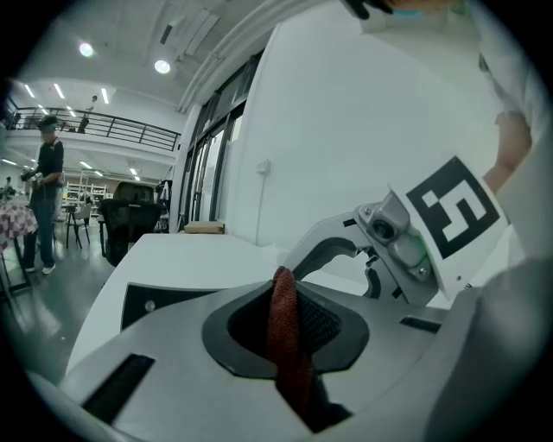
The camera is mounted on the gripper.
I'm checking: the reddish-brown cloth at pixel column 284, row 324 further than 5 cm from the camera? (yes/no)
Yes.
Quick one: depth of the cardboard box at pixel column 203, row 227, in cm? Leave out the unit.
90.5
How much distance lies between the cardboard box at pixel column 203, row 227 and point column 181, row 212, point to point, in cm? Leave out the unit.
307.2
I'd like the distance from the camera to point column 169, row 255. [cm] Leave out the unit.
38.5
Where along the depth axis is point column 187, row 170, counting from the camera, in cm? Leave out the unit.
310.2
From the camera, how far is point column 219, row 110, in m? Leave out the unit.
2.339
